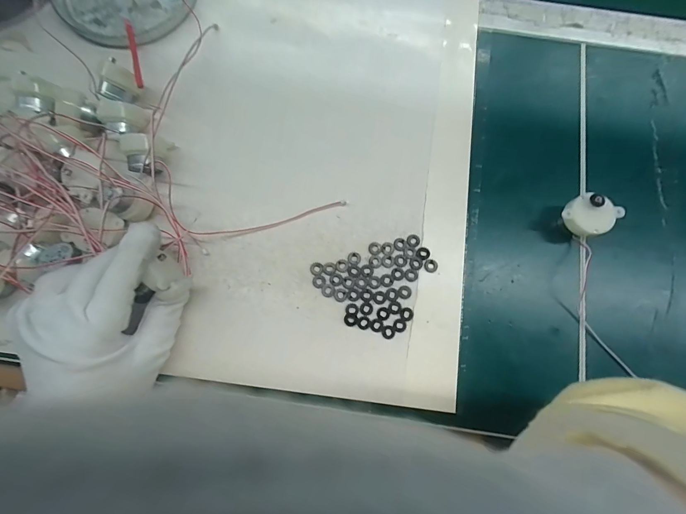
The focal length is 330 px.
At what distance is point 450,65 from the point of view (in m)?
0.298

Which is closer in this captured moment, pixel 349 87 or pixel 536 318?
pixel 536 318

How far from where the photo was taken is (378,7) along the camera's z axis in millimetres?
307

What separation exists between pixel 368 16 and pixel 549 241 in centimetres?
26.1

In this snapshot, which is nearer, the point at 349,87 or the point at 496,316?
the point at 496,316

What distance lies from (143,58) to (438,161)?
0.278 metres

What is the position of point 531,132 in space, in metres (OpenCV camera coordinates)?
(0.167, -0.110, 0.289)

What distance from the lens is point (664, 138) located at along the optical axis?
0.285 meters

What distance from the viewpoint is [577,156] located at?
28.3 cm

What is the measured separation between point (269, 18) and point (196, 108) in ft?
0.373

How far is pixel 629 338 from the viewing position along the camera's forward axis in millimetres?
253

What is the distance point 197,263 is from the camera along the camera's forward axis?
0.848 ft

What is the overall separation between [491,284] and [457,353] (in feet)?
0.201

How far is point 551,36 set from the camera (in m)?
0.305

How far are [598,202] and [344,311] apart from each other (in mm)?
206

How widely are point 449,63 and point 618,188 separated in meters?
0.181

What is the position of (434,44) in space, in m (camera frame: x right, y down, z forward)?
(0.084, -0.197, 0.302)

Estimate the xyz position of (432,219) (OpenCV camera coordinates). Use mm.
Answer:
(74, -31, 270)

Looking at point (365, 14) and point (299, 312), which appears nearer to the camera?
point (299, 312)

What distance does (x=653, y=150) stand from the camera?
283 millimetres

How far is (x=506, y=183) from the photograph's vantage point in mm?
279
